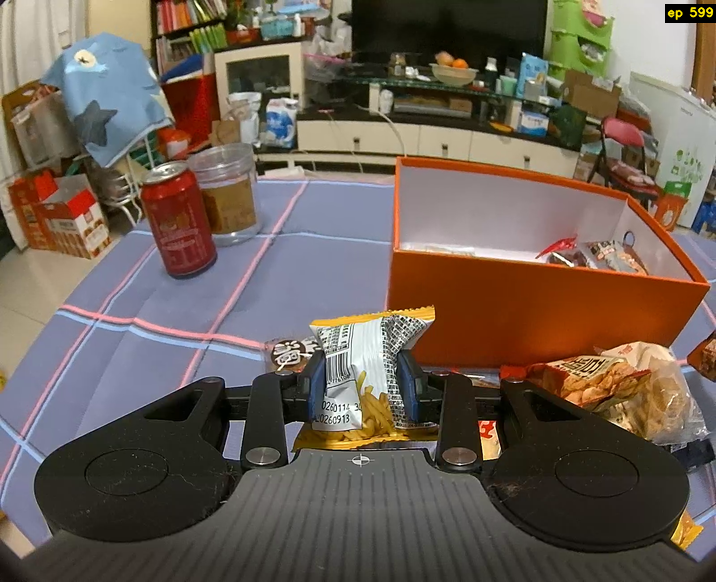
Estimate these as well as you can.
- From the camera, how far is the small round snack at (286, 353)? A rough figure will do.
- 226mm
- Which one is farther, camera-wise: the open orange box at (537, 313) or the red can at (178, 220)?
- the red can
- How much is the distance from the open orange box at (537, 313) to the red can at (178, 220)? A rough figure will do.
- 325mm
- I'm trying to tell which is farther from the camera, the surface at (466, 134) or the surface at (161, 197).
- the surface at (466, 134)
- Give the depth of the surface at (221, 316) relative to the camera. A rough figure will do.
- 289mm
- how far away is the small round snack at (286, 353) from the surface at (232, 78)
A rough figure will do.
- 1772mm
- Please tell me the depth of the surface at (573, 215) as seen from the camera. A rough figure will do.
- 328mm
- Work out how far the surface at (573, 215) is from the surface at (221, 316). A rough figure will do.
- 391mm
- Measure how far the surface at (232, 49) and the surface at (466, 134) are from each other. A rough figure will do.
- 1249mm
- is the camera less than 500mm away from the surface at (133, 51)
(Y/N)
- N
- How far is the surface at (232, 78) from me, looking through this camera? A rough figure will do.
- 1436mm
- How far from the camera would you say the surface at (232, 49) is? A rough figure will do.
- 1305mm
